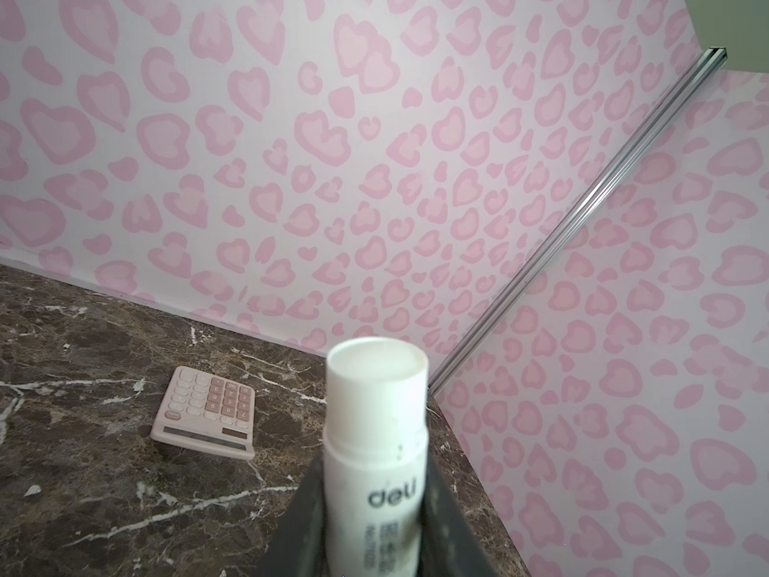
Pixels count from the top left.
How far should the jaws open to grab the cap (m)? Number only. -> 0.022
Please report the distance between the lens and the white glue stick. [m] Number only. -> 0.066
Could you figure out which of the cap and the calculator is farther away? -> calculator
